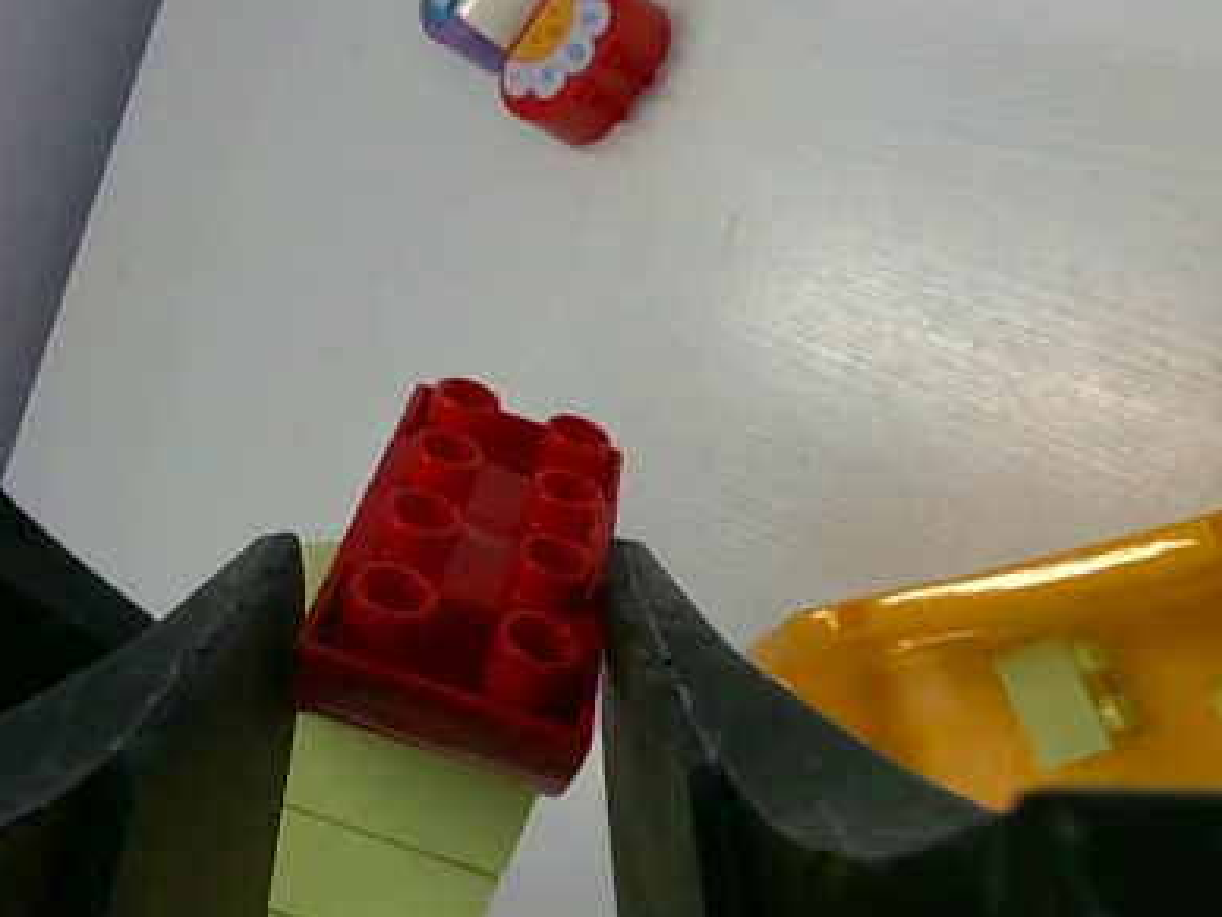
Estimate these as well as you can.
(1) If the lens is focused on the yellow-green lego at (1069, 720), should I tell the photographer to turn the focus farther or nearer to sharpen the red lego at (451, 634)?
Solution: nearer
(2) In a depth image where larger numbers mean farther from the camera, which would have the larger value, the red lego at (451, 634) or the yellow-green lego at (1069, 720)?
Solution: the yellow-green lego
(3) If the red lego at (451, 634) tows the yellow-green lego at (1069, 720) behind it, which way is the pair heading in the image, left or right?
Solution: left
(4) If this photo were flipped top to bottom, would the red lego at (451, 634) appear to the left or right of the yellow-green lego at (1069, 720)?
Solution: left
